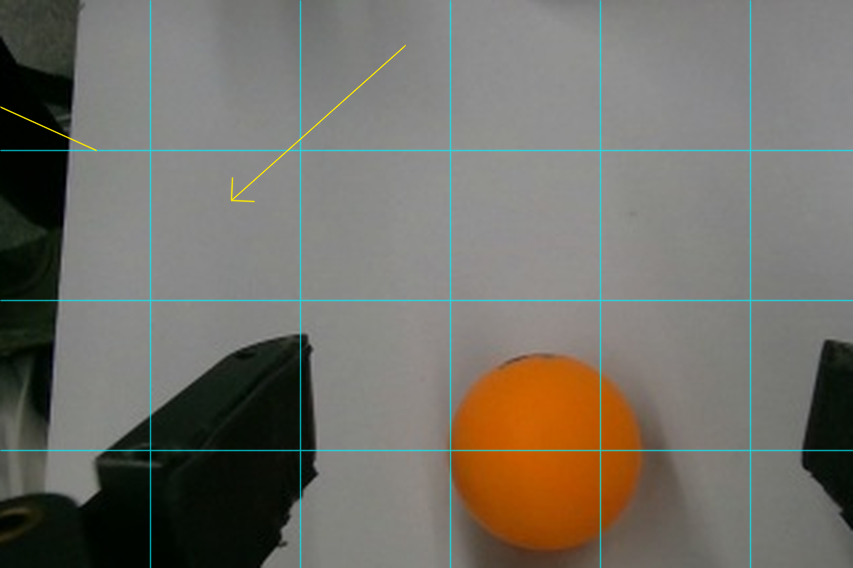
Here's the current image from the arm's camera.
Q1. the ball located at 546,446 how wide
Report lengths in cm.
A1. 3.9 cm

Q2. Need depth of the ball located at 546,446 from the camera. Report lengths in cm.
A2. 11.0 cm

